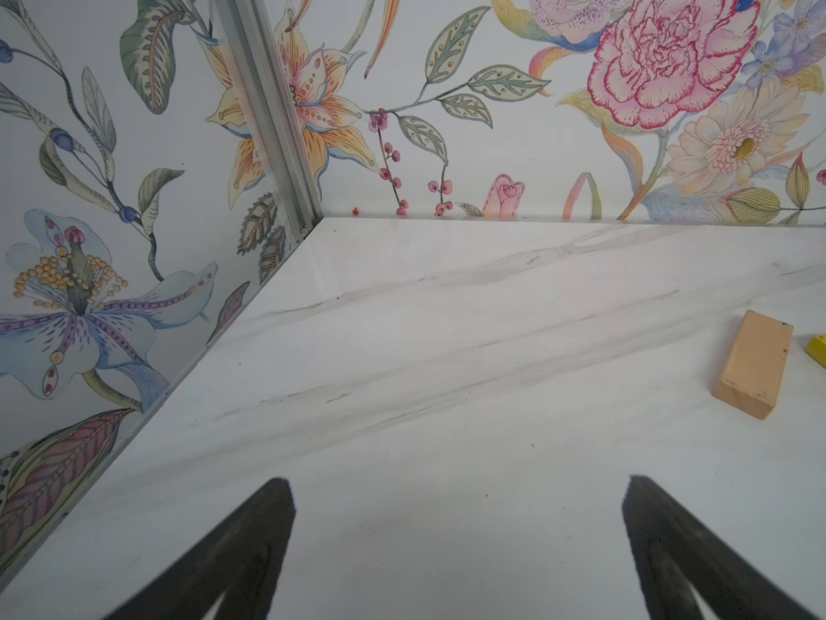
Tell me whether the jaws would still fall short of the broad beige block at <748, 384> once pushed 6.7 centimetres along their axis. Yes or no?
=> yes
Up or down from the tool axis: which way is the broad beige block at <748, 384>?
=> down
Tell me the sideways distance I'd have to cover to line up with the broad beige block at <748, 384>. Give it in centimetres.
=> right: 18
